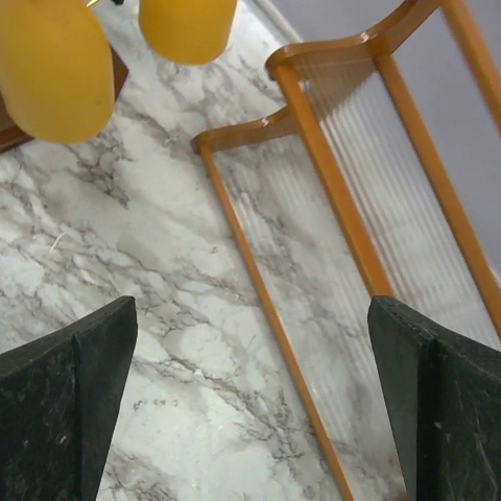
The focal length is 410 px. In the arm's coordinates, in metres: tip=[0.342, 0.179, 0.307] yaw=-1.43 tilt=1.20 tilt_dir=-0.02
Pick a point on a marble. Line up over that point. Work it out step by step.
Marble: at (51, 230)
Spot straight below the gripper: (149, 349)
Gap right in the picture ≈ -0.102 m
Gap up in the picture ≈ 0.113 m
Picture right, in the arm's axes = (cos(yaw), sin(yaw)) = (cos(-1.43), sin(-1.43)) = (0.140, -0.990)
Picture up, in the arm's axes = (-sin(yaw), cos(yaw)) = (0.990, 0.140)
Move = gap right * picture right + gap up * picture up = -0.102 * (0.140, -0.990) + 0.113 * (0.990, 0.140) = (0.098, 0.117) m
Goal = tip + move = (0.342, 0.179) + (0.098, 0.117) = (0.440, 0.296) m
Distance to move = sqrt(0.098^2 + 0.117^2) = 0.153 m
Lined up already (within 0.02 m)? 0.153 >= 0.02, so no
